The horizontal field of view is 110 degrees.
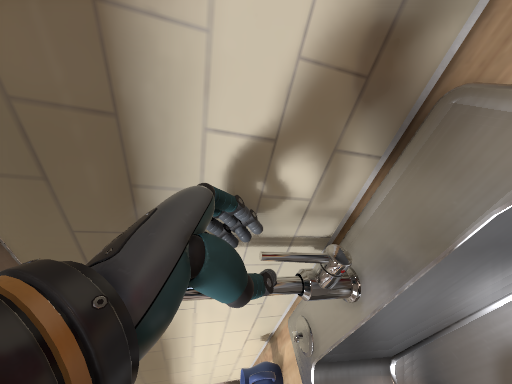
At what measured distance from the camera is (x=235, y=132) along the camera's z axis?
0.606 ft

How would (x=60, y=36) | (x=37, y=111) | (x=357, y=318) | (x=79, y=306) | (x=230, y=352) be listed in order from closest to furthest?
(x=79, y=306) < (x=60, y=36) < (x=37, y=111) < (x=357, y=318) < (x=230, y=352)

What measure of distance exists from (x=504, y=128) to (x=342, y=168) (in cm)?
12.5

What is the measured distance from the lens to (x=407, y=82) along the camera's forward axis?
18.4 centimetres

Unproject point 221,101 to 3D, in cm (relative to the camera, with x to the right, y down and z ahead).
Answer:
(-3.2, -8.4, 16.7)

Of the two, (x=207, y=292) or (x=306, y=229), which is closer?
(x=207, y=292)

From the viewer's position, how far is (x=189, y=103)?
164mm

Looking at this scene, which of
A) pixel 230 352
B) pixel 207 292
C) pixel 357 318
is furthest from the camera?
pixel 230 352

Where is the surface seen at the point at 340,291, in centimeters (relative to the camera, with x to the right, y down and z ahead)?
(11.8, 14.0, 25.3)

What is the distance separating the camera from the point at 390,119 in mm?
204

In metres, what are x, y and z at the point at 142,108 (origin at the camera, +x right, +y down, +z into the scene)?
(-0.101, -0.074, 0.160)

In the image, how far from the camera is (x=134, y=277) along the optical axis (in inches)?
2.55

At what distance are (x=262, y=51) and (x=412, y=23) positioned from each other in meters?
0.133

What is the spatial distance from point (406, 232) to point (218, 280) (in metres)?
0.217

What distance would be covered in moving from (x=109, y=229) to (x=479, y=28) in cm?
43.6

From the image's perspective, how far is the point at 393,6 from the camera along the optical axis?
0.147 meters

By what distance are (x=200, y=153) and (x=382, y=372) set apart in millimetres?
546

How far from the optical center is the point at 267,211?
254mm

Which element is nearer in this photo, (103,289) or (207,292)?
(103,289)

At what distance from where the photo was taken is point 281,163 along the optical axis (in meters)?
0.214

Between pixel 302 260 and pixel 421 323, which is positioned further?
pixel 421 323

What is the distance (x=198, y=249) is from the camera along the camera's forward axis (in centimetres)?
9.1

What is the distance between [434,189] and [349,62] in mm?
150
